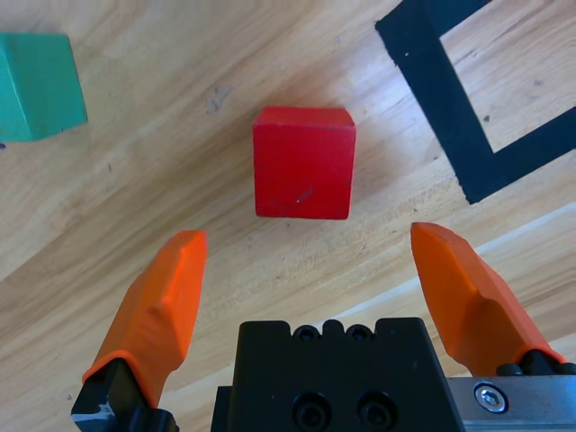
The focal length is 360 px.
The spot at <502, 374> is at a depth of 7.8 cm.
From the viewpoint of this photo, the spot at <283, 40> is 15.7 cm away.
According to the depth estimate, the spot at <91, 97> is 17.4 cm from the camera.
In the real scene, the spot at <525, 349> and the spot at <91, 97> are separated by 20.0 cm, point to point.
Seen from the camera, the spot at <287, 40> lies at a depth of 15.7 cm.
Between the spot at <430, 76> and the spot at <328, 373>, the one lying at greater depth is the spot at <430, 76>.
